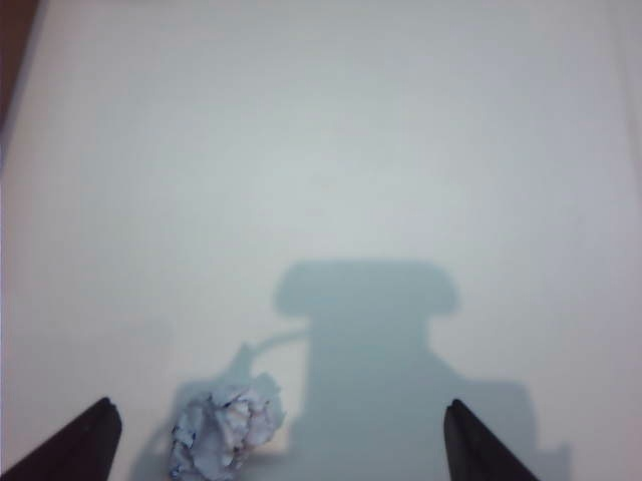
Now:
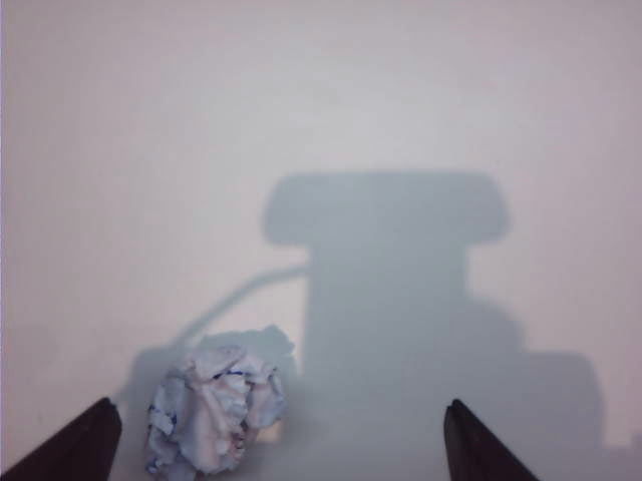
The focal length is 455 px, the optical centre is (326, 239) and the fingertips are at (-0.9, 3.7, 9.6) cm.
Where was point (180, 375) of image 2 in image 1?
[199, 404]
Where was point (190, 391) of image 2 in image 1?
[205, 416]
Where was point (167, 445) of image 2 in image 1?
[186, 456]
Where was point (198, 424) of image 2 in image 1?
[208, 442]
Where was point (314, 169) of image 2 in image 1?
[311, 260]
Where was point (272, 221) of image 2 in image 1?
[282, 300]
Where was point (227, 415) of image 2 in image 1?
[234, 432]
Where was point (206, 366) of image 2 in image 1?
[219, 397]
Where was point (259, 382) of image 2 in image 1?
[257, 410]
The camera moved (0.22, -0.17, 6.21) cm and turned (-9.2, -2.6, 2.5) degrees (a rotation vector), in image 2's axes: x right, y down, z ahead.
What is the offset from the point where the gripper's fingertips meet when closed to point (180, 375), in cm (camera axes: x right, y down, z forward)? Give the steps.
In image 1: (199, 404)
Lens distortion: small
Corrected for the turn = (199, 404) rotated by (9.2, 2.6, -2.5) degrees = (231, 329)
Shift in x = 231 - 180 = 51 px
Pixels from centre = 231 - 326 = -95 px
Depth = (focal length * move right - pixels from centre * move ahead) / shift = (455 * 0.22 - (-95) * 6.21) / 51 = (100.1 - (-589.95)) / 51 = 690.05 / 51 = 13.5 cm
Right of the camera = (x - centre x) * depth / focal length = (180 - 326) * 13.5 / 455 = -4.3 cm
Down from the camera = (y - centre y) * depth / focal length = (375 - 239) * 13.5 / 455 = 4.0 cm
From the fingertips = (right, down, depth) - fingertips = (-4.3, 4.0, 13.5) - (-0.9, 3.7, 9.6) = (-3.4, 0.3, 3.9) cm
Between the fingers? no
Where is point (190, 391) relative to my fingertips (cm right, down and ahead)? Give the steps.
In image 1: (205, 416)
Lens distortion: small
Corrected for the turn = (205, 416) rotated by (9.2, 2.6, -2.5) degrees = (238, 339)
Shift in y = 339 - 391 = -52 px
Pixels from centre = 339 - 239 = 100 px
Depth = (focal length * move down - pixels from centre * move ahead) / shift = (455 * (-0.17) - 100 * 6.21) / (-52) = (-77.35 - 621) / (-52) = -698.35 / (-52) = 13.4 cm
Right of the camera = (x - centre x) * depth / focal length = (190 - 326) * 13.4 / 455 = -4.0 cm
Down from the camera = (y - centre y) * depth / focal length = (391 - 239) * 13.4 / 455 = 4.5 cm
From the fingertips = (right, down, depth) - fingertips = (-4.0, 4.5, 13.4) - (-0.9, 3.7, 9.6) = (-3.1, 0.8, 3.8) cm
Between the fingers? no
